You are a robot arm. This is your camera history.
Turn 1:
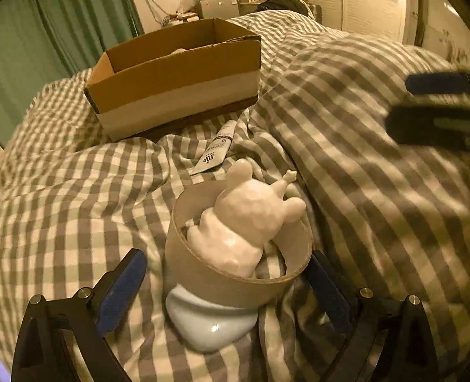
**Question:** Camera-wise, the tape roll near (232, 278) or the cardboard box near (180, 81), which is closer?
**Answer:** The closer one is the tape roll.

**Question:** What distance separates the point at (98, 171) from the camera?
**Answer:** The camera is 151 millimeters from the point at (98, 171).

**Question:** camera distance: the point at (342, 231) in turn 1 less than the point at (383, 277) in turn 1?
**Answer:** no

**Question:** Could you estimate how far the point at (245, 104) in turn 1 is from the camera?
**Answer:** Close to 258 millimeters.

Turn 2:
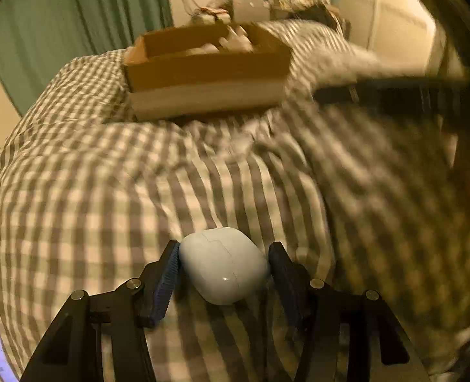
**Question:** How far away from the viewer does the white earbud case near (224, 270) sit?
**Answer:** The depth is 87 millimeters.

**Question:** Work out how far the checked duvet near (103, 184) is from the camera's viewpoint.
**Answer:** Approximately 112 millimeters.

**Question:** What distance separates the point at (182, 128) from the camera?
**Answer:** Roughly 232 millimeters.

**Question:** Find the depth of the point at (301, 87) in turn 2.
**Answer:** The camera is 259 millimeters from the point at (301, 87) in turn 2.

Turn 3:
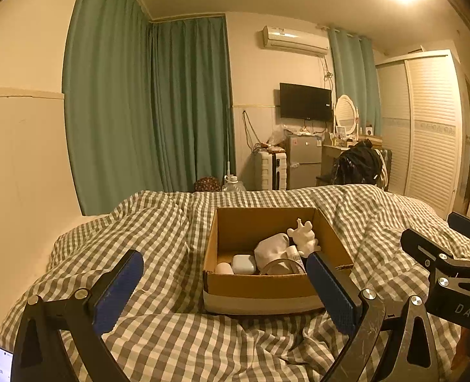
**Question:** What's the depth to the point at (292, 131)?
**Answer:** 2096 millimeters from the camera.

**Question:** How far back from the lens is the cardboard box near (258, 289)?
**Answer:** Roughly 227 millimeters from the viewpoint.

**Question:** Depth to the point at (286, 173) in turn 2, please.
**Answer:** It's roughly 164 millimeters from the lens.

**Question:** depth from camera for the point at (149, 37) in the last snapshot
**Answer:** Close to 1666 millimeters.

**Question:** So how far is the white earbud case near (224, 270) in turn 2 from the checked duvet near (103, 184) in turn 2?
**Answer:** Looks like 96 millimeters.

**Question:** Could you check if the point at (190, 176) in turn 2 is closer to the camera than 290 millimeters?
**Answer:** yes

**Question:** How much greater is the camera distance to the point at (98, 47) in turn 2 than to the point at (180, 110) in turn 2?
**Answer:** It's 1032 millimeters deeper.

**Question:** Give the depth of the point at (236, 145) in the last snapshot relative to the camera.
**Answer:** It's 2246 millimeters away.

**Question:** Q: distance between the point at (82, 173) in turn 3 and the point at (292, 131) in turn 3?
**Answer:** It's about 2013 millimeters.

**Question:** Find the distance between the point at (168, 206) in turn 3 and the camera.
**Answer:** Close to 461 millimeters.

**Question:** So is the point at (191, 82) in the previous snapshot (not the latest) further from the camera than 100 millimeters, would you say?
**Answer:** yes

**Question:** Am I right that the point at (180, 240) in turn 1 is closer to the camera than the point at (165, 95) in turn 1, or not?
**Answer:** yes

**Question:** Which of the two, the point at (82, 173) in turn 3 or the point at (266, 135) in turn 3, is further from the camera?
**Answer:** The point at (266, 135) in turn 3 sits farther back.

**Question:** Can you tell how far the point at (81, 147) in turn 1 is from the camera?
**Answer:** Its depth is about 185 millimeters.

